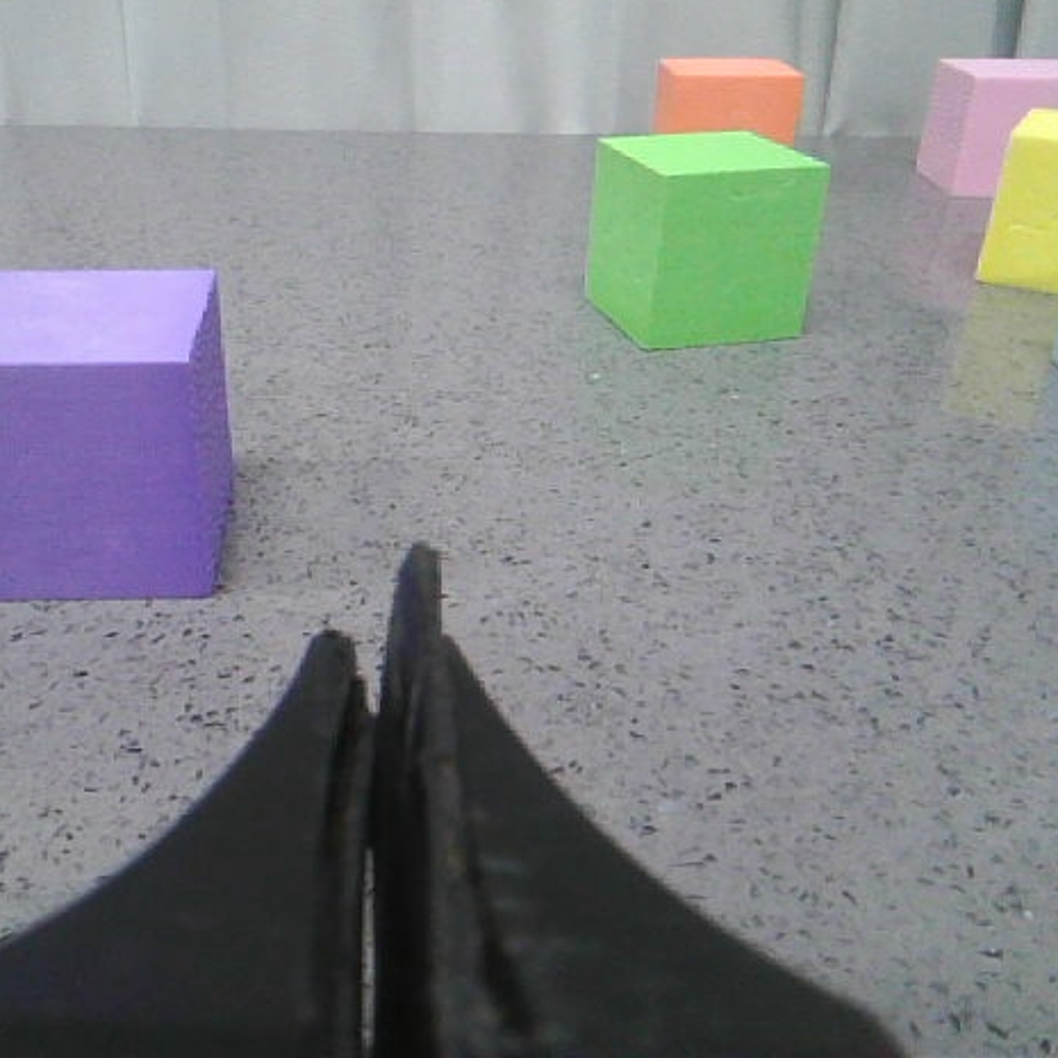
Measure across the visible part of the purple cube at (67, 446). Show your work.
Real span ~ 8.2 cm
Edges: (64, 270), (70, 596)
Span in the image = sqrt((70 - 64)**2 + (596 - 270)**2) = 326 px
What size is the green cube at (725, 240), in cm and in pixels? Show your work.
Real span ~ 8.2 cm
Edges: (590, 240), (817, 240)
Span in the image = 817 - 590 = 227 px
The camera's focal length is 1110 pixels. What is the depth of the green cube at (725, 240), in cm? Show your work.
Distance from the camera = focal length * real span / span in the image = 1110 * 8.2 / 227 = 40.1 cm
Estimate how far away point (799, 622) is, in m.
0.251
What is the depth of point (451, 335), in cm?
40.7
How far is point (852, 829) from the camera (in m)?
0.197
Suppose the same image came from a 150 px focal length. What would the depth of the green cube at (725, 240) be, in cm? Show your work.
Distance from the camera = focal length * real span / span in the image = 150 * 8.2 / 227 = 5.4 cm
